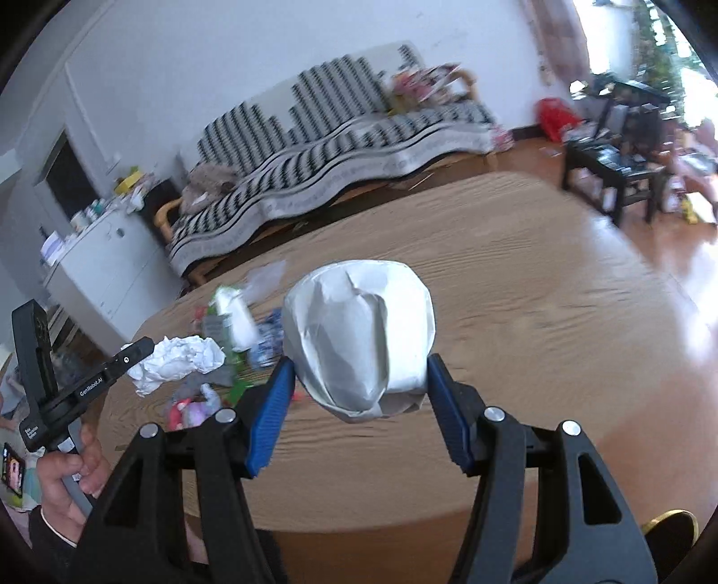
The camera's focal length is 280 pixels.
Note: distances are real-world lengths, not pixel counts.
So how far is the spot at column 343, row 113 from the spot at column 188, row 485?

65.1 inches

closer to camera: the spot at column 277, row 158 or the spot at column 181, row 427?

the spot at column 181, row 427

Would you say the spot at column 483, row 155 lies more than 30 inches from where the camera is? Write 1 for yes and 0 for no.

1

Who's farther from the camera here, the spot at column 480, row 103 or the spot at column 188, row 485?

the spot at column 480, row 103

What is the depth value of the spot at column 343, row 113?

51.1 inches

For this image, determine the depth of the spot at column 441, row 318.

12.1 inches

how far the spot at column 480, row 103 from the spot at column 441, row 318

45.6 inches

